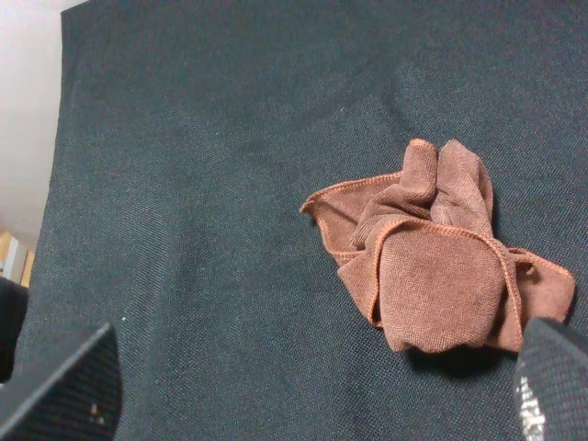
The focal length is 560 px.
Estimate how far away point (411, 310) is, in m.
0.328
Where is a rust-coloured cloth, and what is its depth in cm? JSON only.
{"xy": [433, 249], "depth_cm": 34.5}
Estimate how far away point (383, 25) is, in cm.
52.9
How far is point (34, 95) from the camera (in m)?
0.756
